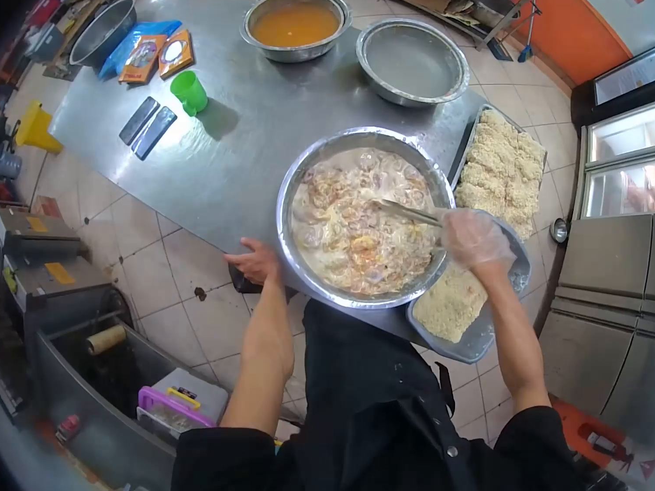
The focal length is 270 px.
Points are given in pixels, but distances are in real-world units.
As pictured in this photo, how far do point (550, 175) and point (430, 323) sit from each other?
2152 mm

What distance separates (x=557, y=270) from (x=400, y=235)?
1.874 m

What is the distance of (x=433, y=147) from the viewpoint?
67.7 cm

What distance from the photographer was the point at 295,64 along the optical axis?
683mm

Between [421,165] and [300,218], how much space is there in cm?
29.2

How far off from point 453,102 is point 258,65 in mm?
619

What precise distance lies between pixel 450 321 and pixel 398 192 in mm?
366

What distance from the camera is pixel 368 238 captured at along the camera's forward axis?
1.902 ft

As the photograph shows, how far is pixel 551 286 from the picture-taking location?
60.20 inches

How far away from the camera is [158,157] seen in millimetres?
657

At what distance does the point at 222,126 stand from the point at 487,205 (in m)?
0.739

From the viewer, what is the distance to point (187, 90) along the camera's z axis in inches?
20.89

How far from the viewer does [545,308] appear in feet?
4.906

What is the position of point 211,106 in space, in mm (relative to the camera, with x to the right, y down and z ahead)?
(-351, -404, 661)

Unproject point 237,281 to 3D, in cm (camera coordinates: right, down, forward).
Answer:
(-34.4, 13.2, 97.9)

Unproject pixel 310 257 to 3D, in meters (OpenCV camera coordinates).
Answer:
(-0.036, 0.026, 0.580)

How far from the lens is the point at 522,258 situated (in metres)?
0.578

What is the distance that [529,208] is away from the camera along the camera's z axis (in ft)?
1.893
